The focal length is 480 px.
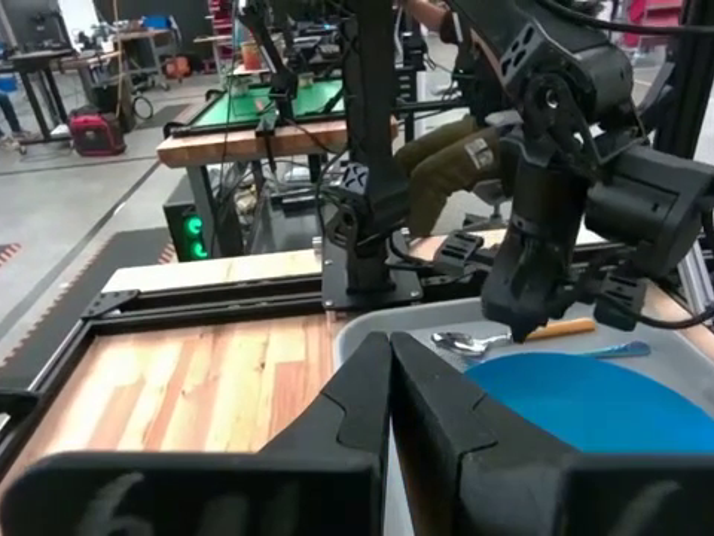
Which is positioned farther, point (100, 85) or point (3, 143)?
point (3, 143)

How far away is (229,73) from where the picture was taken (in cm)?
201.9

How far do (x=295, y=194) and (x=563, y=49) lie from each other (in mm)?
2311

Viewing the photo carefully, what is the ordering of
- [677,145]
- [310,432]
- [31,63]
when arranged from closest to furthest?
[310,432], [677,145], [31,63]

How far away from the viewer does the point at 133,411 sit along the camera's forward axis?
500mm

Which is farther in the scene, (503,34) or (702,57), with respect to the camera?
(702,57)

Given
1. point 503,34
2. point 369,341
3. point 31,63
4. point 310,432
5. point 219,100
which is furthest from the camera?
point 31,63

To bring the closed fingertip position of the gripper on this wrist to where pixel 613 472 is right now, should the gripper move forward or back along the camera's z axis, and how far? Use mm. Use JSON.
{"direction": "back", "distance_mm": 74}

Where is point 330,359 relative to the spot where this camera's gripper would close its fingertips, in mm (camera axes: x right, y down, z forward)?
(-38, 84, 439)

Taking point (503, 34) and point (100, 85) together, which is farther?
point (100, 85)

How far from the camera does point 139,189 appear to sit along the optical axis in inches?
146.57

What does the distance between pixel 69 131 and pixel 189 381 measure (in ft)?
17.960

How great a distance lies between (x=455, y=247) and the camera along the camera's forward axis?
1.579 ft

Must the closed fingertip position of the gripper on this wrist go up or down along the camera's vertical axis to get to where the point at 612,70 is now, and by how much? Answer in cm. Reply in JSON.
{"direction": "up", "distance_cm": 15.8}

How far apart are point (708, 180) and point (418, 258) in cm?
36.2

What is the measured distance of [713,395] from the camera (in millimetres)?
445

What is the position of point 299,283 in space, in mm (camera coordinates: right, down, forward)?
(-80, 22, 665)

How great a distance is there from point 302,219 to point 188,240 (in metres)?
0.694

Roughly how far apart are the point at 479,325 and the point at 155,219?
305.3 cm

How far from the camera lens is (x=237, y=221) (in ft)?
6.707

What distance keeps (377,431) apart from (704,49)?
62.5 centimetres

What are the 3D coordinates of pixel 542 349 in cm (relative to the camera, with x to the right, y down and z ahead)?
(20.3, 8.9, 53.0)

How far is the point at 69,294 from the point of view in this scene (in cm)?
244.8

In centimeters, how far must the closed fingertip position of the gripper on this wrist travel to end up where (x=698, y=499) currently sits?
7.5

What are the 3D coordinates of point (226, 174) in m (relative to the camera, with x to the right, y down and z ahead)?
(-0.535, -0.381, 1.970)

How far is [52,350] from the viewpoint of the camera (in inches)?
80.09

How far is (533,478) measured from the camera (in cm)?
4.3
